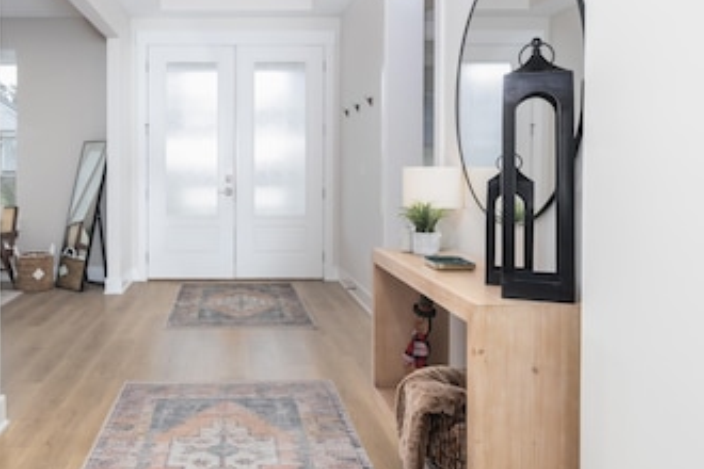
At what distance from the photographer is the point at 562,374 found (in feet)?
6.44

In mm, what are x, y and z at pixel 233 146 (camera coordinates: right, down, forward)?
(-1139, -849, 6003)

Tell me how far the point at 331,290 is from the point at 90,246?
2.25 metres

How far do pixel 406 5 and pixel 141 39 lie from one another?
266cm

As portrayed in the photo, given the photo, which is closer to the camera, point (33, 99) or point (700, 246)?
point (700, 246)

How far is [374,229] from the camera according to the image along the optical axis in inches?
192

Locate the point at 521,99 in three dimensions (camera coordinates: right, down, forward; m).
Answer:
(0.49, -0.41, 2.02)

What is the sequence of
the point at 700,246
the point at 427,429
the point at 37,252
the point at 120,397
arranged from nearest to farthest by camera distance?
the point at 700,246
the point at 427,429
the point at 120,397
the point at 37,252

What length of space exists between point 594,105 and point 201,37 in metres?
4.76

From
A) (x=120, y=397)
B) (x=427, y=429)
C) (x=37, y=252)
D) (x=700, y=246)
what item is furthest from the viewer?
(x=37, y=252)

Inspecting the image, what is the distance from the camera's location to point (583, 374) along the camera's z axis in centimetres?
184

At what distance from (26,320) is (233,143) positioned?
2.52 meters

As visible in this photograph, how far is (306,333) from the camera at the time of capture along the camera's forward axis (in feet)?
14.1

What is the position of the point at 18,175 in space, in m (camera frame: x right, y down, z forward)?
(-3.31, -0.58, 5.91)

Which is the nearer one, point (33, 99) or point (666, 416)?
point (666, 416)

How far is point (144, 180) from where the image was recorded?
19.4ft

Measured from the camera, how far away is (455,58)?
3041 mm

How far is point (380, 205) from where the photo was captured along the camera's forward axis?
4684 millimetres

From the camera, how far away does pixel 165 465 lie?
7.61ft

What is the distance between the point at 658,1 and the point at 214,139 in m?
4.90

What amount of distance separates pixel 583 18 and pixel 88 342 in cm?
326

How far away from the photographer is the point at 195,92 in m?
5.88

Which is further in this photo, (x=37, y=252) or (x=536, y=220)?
(x=37, y=252)
